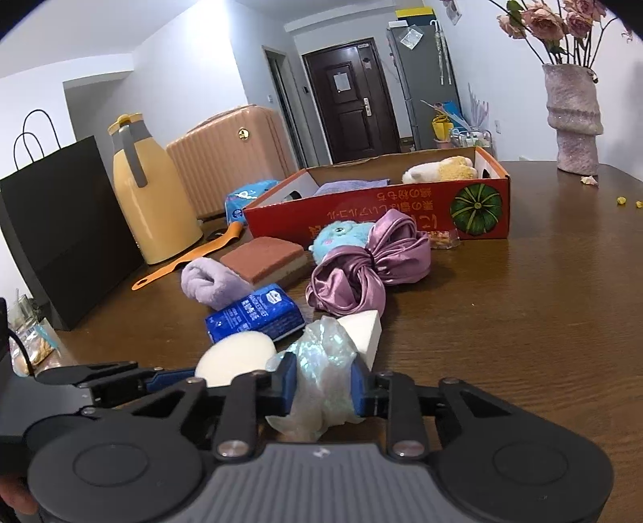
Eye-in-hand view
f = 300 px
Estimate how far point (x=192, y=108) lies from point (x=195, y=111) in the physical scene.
66 mm.
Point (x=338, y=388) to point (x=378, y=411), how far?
33 mm.
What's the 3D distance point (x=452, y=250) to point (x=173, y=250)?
498 mm.
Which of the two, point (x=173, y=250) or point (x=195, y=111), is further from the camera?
Point (x=195, y=111).
